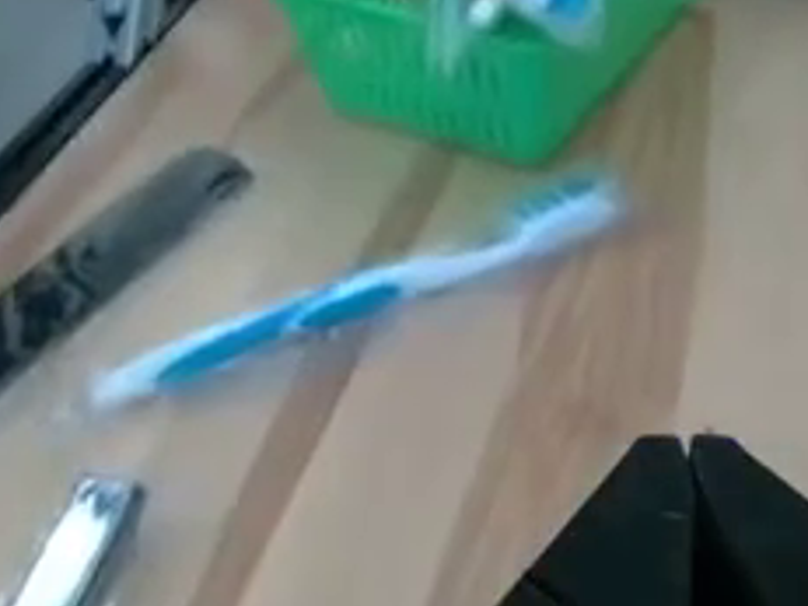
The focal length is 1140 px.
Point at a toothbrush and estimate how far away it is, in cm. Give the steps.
Pixel: (564, 211)
Edge pixels: (91, 409), (618, 191)
Size in the image = √((618 − 91)² + (409 − 191)²) = 570 px
True size ≈ 16.7 cm
Depth = focal length × true size / size in the image = 1140 × 16.7 / 570 = 33.4 cm
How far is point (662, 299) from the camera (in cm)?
33.5
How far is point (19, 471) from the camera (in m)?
0.296
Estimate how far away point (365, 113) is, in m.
0.403
